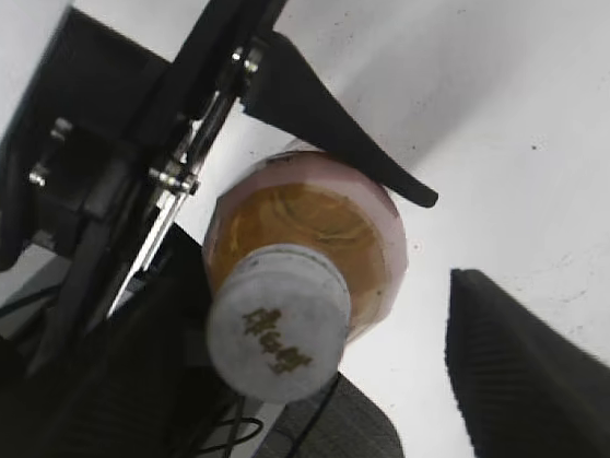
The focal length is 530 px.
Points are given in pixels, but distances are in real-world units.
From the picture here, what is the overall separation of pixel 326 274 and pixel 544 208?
0.241 m

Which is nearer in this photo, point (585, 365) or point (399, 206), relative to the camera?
point (585, 365)

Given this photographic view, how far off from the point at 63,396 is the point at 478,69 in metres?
0.280

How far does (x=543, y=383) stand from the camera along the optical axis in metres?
0.077

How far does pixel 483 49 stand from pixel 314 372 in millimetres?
244

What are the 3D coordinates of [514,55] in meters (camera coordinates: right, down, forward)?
(0.117, -0.097, 0.293)

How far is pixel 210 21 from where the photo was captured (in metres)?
0.145

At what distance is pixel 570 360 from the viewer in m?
0.083

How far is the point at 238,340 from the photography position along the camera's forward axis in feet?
0.368

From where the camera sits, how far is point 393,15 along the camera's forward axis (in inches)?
11.61

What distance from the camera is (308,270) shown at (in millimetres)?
112

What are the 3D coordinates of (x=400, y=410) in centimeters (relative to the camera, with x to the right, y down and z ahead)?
(6.2, 11.7, 35.4)

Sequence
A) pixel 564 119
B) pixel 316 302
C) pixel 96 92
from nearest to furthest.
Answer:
pixel 316 302 → pixel 96 92 → pixel 564 119

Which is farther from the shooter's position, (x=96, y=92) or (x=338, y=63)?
(x=338, y=63)

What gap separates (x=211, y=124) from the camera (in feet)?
0.514

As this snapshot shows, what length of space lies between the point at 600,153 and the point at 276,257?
25.8 cm

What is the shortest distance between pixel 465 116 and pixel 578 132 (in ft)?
0.209

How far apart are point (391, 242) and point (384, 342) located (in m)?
0.204

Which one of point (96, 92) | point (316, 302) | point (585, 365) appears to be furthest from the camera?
point (96, 92)

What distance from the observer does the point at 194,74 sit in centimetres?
14.4

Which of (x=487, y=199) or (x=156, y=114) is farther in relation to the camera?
(x=487, y=199)

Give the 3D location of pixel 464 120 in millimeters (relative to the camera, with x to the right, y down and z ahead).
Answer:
(92, -62, 305)

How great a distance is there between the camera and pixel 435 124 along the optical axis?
0.307 metres
